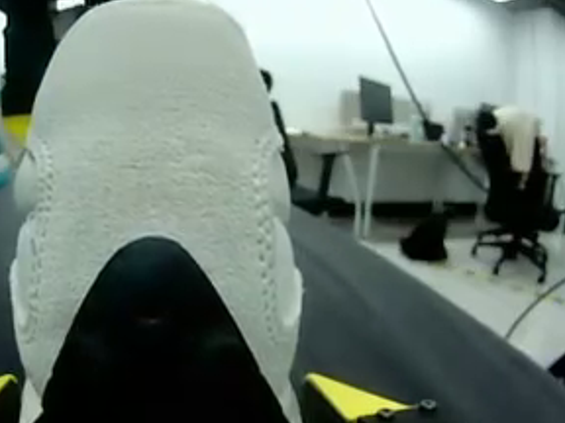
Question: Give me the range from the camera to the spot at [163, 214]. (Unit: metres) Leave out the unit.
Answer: 0.070

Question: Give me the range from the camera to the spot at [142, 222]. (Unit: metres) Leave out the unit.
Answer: 0.069

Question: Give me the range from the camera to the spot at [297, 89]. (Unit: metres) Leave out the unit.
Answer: 3.377

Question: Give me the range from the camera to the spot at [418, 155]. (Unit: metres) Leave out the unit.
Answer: 3.843

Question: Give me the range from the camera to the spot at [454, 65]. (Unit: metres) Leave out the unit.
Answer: 3.893

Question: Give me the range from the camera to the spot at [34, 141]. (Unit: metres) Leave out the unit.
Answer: 0.069

